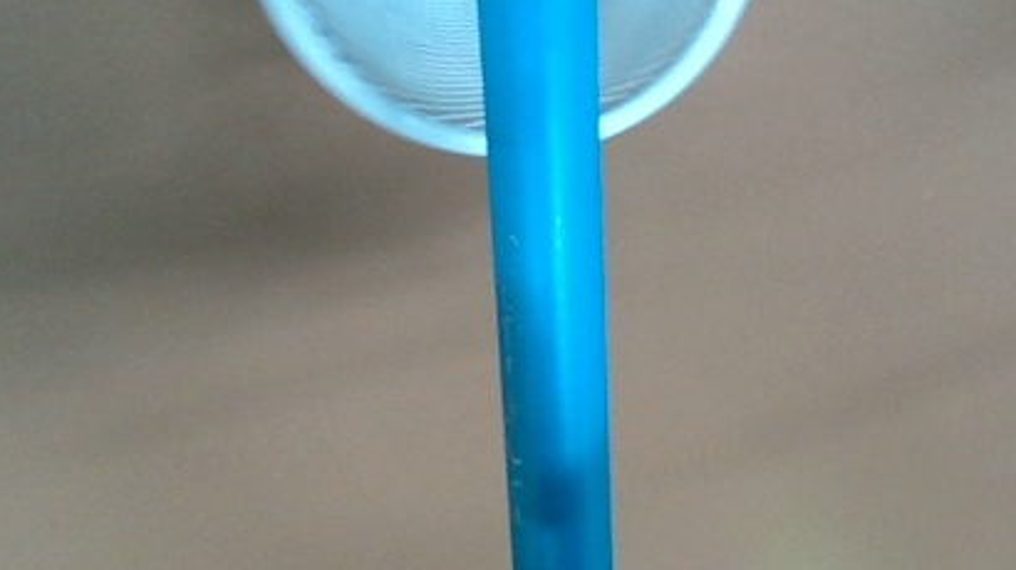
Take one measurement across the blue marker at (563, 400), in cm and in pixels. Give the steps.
Physical size ≈ 1.4 cm
Edge pixels: (503, 403), (607, 399)
Size in the image = sqrt((607 - 503)^2 + (403 - 399)^2) = 104 px
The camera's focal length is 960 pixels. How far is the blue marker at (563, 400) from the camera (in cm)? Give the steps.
Depth = focal length * physical size / size in the image = 960 * 1.4 / 104 = 12.9 cm
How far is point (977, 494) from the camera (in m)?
0.474
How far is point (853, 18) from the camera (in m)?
0.298
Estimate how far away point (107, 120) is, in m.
0.274
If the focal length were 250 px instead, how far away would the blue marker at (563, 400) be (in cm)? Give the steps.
Depth = focal length * physical size / size in the image = 250 * 1.4 / 104 = 3.4 cm
